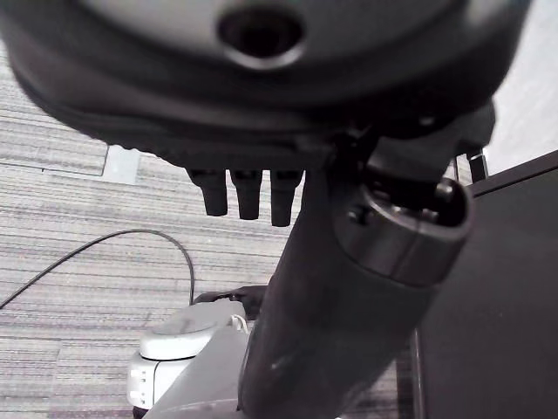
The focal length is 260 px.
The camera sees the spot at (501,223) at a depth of 304mm.
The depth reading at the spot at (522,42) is 809mm.
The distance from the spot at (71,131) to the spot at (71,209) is 169mm.
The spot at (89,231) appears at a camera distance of 520mm.
